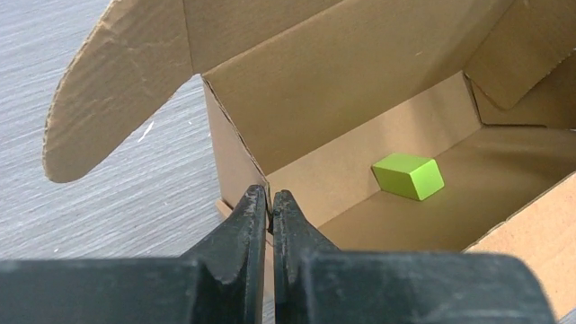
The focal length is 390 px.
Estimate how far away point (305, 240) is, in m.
0.094
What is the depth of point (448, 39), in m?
0.271
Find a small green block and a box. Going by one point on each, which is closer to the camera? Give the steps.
Small green block: pixel (407, 174), depth ≈ 29.4 cm
Box: pixel (378, 46), depth ≈ 22.3 cm
Depths: 22.3 < 29.4
Closer to the camera: box
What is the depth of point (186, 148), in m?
0.359
